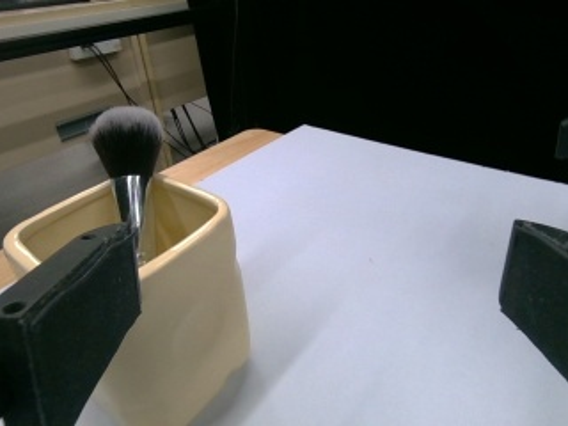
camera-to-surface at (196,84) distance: 1.659 metres.
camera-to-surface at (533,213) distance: 0.355 metres.
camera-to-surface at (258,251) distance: 0.328 metres.
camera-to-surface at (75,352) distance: 0.067 metres.
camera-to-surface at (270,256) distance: 0.322 metres.
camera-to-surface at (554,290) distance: 0.078 metres.
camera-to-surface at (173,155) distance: 1.759 metres.
